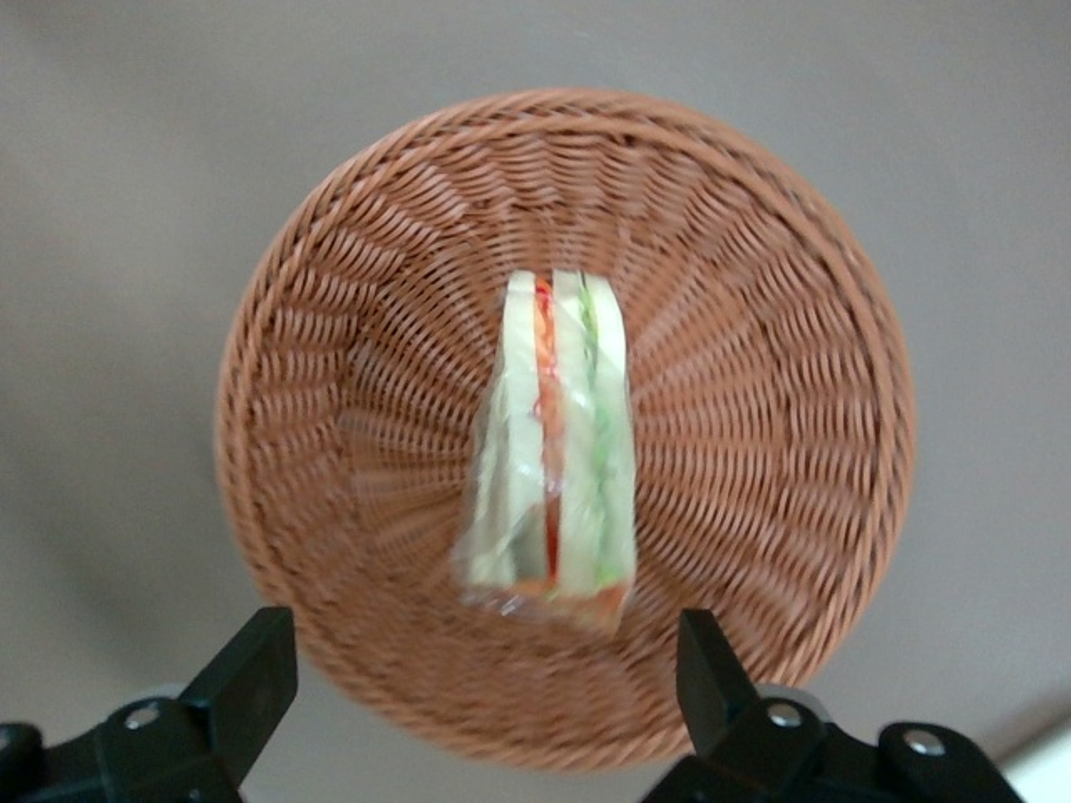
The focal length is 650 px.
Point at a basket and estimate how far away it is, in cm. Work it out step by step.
Pixel: (763, 320)
Edge pixels: (269, 598), (864, 253)
Size in the image = sqrt((864 - 269)**2 + (598 - 253)**2) = 688 px
True size ~ 29.0 cm
Depth = focal length * true size / size in the image = 650 * 29.0 / 688 = 27.4 cm
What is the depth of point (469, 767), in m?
0.360
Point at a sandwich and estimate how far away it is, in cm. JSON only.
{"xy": [556, 450], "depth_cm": 22.2}
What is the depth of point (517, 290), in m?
0.277
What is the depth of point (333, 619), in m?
0.299
